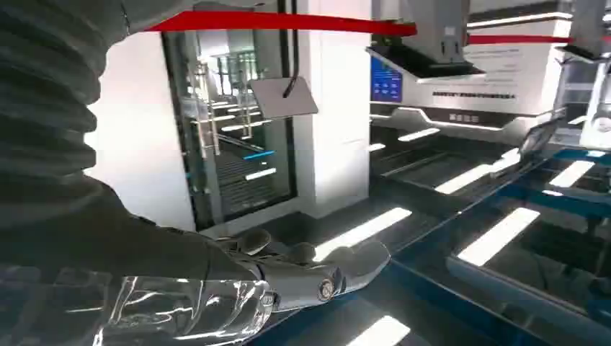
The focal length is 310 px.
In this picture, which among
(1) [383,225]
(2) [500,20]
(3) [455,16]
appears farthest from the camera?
(2) [500,20]

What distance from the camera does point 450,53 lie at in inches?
51.37

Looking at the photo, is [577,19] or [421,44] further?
[577,19]

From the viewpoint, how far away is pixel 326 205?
4317 mm

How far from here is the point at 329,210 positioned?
4.397 m

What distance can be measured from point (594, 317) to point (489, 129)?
7.653 m

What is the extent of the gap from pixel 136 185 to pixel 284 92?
2246mm

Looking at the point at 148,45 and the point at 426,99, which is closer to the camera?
the point at 148,45

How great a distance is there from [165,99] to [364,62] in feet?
8.177

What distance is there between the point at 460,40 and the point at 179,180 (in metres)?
2.905

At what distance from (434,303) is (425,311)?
12.0cm

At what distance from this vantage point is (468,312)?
7.164 ft

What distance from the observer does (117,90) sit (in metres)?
2.750

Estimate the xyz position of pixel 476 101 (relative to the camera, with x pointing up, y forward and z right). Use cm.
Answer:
(205.4, 864.6, 476.0)

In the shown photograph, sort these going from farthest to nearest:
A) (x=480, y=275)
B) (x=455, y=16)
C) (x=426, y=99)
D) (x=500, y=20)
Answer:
(x=426, y=99), (x=500, y=20), (x=480, y=275), (x=455, y=16)

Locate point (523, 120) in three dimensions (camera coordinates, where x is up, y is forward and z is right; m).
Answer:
(1.414, 7.868, 5.538)

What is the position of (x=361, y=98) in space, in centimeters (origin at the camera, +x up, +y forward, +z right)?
(104.5, 422.1, 74.7)

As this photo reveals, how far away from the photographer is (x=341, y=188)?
14.561ft

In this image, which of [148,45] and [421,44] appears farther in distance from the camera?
[148,45]

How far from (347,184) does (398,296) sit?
207.7 centimetres

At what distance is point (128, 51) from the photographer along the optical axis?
2.737 meters

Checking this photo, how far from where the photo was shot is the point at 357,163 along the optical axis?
4.507 m

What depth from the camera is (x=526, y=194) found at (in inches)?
177.54
